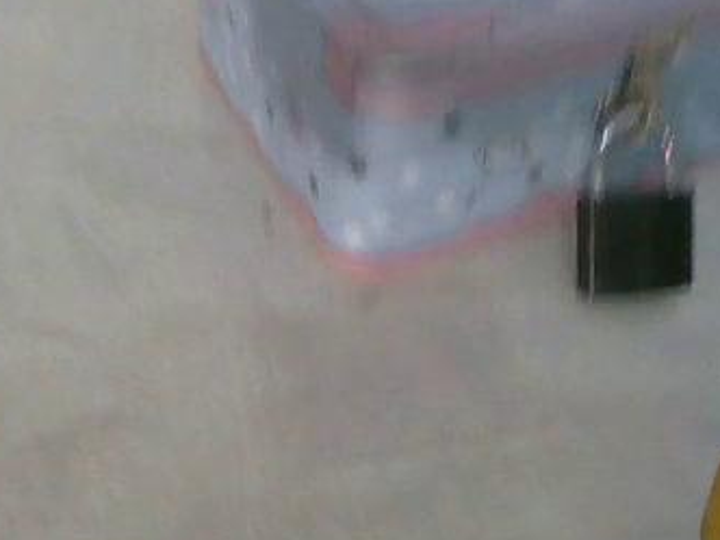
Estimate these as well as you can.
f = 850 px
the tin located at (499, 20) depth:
204 mm
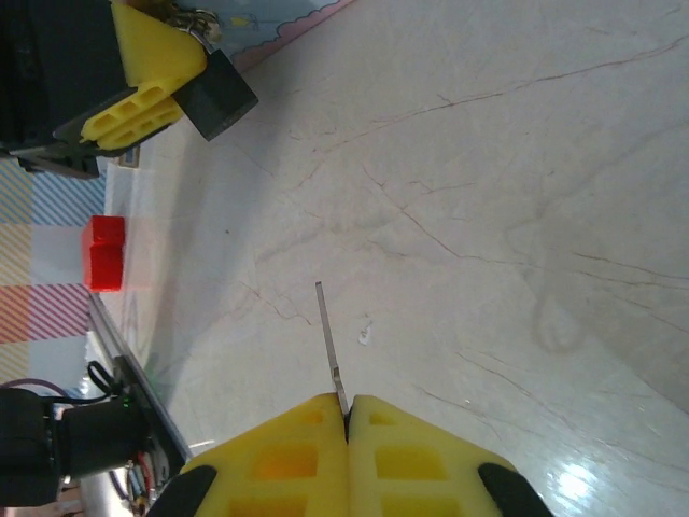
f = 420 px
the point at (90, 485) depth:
612 mm
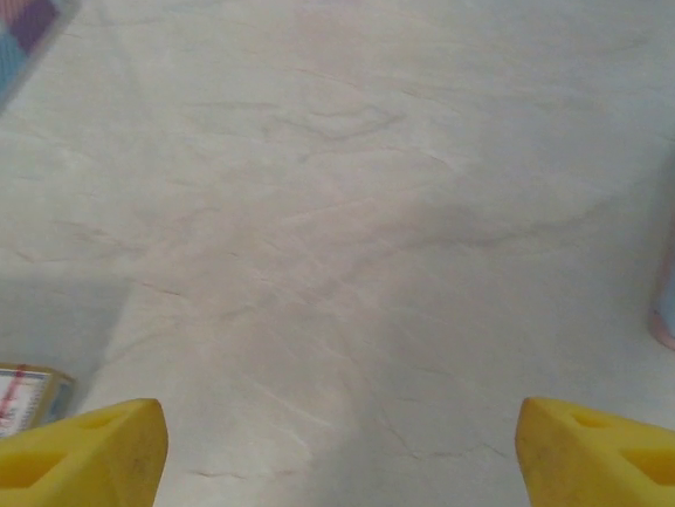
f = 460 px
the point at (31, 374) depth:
228 mm
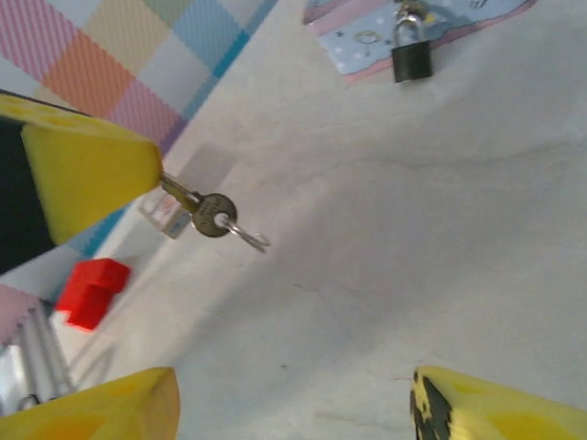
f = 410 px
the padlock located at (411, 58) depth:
343 mm
